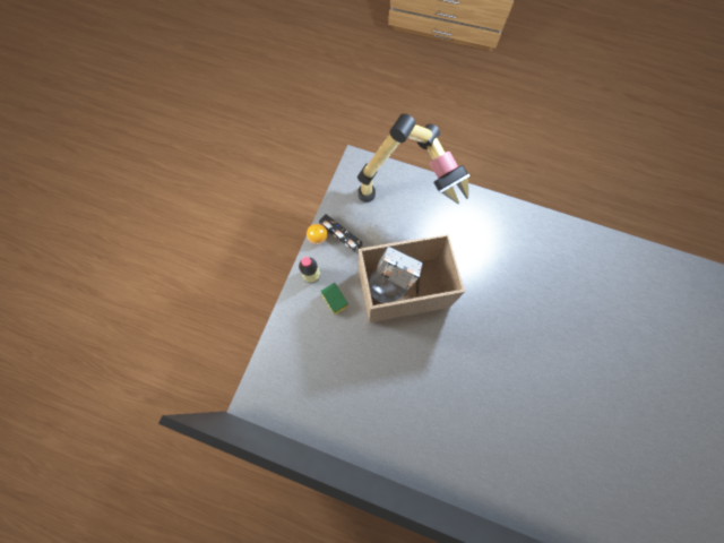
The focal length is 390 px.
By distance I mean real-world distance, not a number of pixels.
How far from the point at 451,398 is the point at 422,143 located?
2.768ft

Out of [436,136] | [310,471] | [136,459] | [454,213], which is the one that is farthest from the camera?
[136,459]

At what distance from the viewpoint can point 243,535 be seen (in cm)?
181.0

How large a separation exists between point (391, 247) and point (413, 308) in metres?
0.218

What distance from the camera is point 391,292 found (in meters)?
1.368

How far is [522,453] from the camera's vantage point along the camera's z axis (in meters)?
1.280

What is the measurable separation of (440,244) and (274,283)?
114.0 centimetres

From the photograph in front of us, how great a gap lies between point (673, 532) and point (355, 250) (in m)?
1.341

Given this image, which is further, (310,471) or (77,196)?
(77,196)

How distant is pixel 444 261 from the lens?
137.6 centimetres

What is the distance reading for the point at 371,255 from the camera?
1.317 meters

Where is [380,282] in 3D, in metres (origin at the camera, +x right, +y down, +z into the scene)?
(0.066, 0.038, 1.394)

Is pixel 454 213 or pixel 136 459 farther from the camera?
pixel 136 459

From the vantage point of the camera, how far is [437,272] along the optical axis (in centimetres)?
147.0

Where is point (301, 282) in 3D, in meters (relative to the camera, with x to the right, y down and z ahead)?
(-0.224, 0.040, 1.460)

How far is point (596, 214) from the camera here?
2.328 m

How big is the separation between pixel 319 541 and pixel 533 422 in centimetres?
116.7

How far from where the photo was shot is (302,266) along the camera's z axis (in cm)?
134.1

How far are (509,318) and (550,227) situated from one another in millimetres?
408

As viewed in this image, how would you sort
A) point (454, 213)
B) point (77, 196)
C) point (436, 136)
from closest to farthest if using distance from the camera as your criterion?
point (436, 136) < point (454, 213) < point (77, 196)

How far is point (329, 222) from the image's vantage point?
149.3cm

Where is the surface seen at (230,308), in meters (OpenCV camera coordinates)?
(-0.716, 0.200, 2.144)

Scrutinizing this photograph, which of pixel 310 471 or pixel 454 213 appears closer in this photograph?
pixel 310 471
